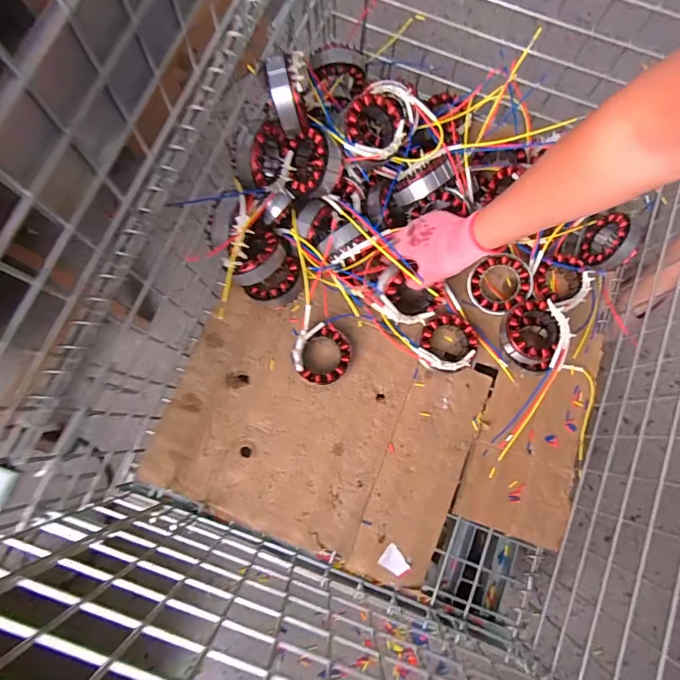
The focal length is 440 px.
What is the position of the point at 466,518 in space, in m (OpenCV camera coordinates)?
(0.180, 0.253, 0.628)

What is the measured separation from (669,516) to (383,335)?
15.64 inches

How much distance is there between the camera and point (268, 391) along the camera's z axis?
66.0 centimetres

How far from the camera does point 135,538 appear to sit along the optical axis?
47.7cm

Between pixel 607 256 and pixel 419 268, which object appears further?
pixel 607 256

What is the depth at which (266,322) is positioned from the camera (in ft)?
2.214

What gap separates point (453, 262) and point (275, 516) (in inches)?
16.49

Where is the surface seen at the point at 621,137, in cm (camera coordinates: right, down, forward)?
(18.7, -13.5, 29.5)

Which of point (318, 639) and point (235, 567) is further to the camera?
point (318, 639)

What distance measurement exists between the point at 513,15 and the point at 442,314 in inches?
15.63

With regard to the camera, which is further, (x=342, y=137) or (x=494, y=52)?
(x=494, y=52)

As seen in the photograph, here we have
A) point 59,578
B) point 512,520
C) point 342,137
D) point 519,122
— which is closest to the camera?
point 59,578

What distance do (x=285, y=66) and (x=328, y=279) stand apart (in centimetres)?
26.1

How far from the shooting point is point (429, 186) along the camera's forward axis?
0.583 metres

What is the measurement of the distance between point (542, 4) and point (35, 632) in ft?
2.610

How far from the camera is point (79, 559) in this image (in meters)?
0.393

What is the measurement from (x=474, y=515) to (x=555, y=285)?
376 mm

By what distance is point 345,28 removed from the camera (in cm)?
68.3

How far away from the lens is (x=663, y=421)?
49.8 cm

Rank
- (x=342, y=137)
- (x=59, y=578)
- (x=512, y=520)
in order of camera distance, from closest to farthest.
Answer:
(x=59, y=578), (x=342, y=137), (x=512, y=520)

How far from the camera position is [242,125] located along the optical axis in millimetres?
546

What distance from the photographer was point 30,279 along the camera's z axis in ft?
1.076

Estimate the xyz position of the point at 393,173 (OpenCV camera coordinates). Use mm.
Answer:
(81, -253, 674)
